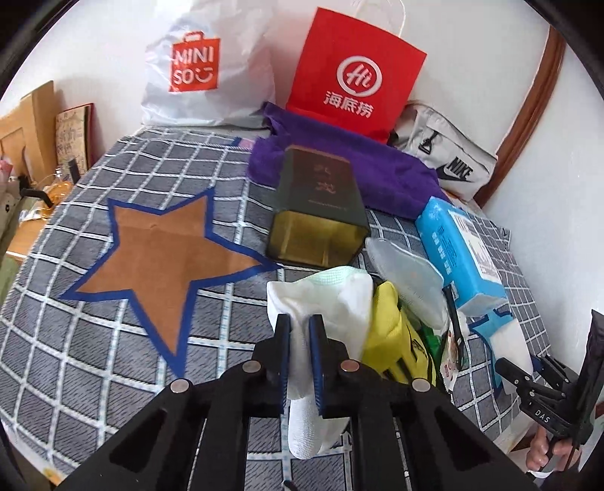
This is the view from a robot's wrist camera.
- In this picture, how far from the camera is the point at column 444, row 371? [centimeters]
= 16.3
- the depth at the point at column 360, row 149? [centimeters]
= 41.7
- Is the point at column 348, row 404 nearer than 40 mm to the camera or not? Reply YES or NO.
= NO
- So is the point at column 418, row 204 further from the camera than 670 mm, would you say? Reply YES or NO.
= NO
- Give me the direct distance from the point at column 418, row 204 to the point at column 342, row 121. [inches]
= 9.3
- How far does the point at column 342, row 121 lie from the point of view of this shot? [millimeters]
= 396
